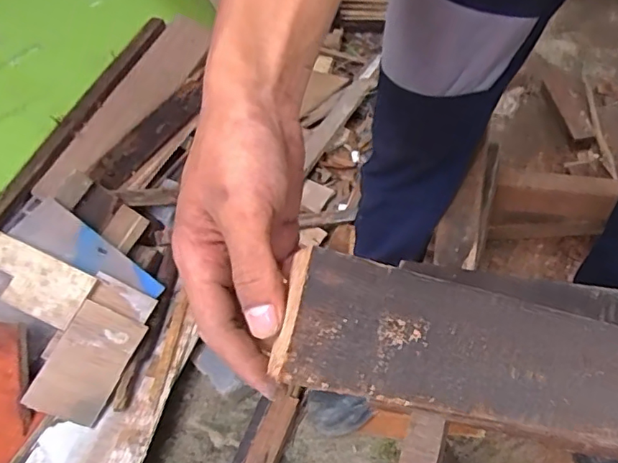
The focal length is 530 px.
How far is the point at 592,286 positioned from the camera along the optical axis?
623 mm

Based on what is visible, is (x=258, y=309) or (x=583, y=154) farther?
(x=583, y=154)

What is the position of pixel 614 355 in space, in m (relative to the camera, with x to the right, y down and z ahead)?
(0.162, 0.066, 0.258)

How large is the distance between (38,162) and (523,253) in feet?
3.27

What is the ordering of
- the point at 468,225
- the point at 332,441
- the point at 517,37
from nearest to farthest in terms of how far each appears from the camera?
the point at 517,37, the point at 468,225, the point at 332,441

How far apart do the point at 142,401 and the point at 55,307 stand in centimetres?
21.0

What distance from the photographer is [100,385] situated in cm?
93.2

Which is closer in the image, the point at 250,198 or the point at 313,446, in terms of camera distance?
the point at 250,198

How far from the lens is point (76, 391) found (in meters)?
0.92

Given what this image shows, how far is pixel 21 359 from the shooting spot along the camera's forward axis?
889 millimetres

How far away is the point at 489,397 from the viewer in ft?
0.79

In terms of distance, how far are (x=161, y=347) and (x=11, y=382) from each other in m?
0.22

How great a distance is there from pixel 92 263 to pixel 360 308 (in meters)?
0.87

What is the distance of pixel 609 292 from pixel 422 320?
19.45 inches

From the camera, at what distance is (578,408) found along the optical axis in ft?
0.82

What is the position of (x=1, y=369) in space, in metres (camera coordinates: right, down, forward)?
(-0.465, 0.217, 0.884)

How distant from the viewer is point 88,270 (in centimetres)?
99.6

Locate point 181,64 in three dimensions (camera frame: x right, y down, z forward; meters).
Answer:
(-0.294, -0.395, 1.383)

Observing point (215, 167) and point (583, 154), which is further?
point (583, 154)

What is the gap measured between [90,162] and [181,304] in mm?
384

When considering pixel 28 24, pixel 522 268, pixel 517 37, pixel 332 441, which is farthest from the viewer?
pixel 28 24

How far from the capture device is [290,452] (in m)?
0.89

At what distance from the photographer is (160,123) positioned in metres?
1.30
